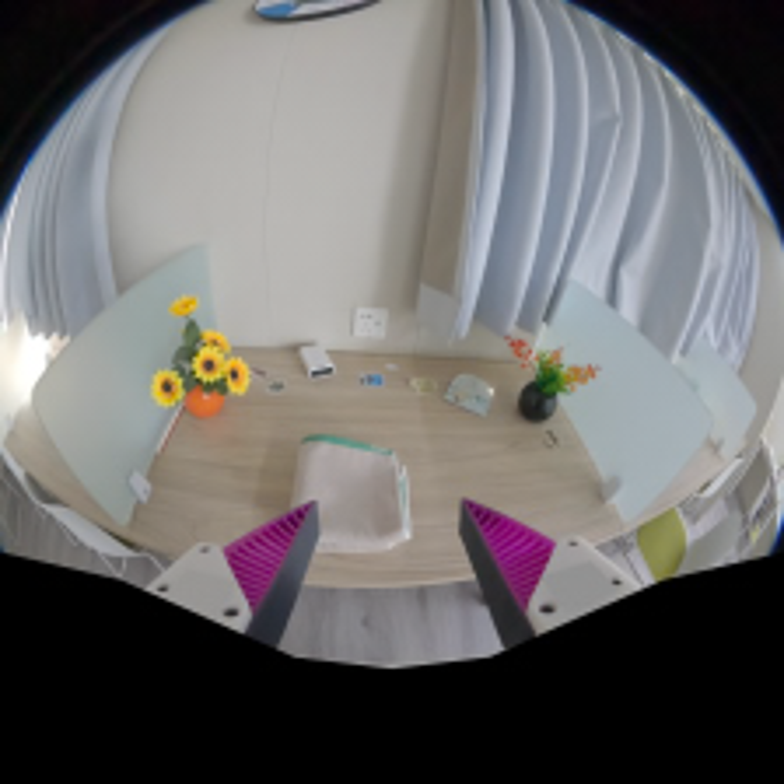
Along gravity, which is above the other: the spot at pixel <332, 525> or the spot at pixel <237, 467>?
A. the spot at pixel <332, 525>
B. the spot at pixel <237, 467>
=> A. the spot at pixel <332, 525>
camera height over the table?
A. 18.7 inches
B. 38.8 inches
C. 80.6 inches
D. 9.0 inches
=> A. 18.7 inches
